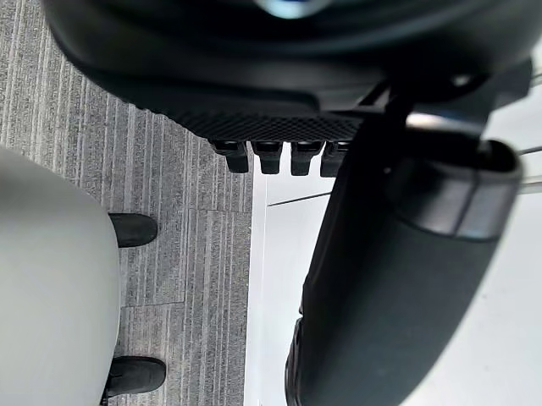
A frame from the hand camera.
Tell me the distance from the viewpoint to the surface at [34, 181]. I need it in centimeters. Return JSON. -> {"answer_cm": 15.7}
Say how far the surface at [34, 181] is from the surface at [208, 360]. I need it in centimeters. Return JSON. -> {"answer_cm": 56.7}
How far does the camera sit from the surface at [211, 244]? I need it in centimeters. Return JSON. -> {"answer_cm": 60.1}
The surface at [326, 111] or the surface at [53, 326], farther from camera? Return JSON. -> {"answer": "surface at [53, 326]"}
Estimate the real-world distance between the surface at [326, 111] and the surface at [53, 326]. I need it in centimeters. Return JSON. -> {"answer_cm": 18.1}
